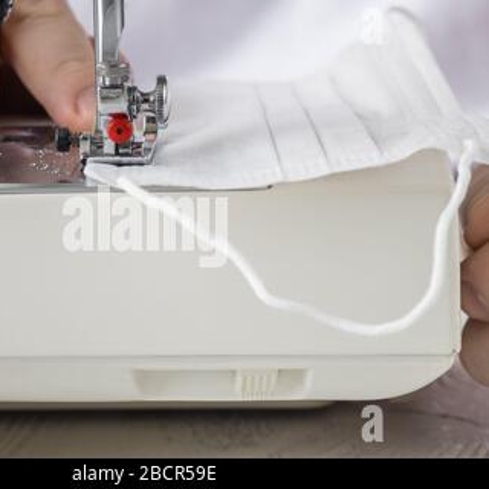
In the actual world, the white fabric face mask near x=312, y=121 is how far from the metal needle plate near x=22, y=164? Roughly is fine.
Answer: Around 8 cm.
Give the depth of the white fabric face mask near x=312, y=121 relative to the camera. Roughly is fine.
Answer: Around 43 cm.
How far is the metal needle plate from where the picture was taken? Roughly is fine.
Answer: Around 42 cm.
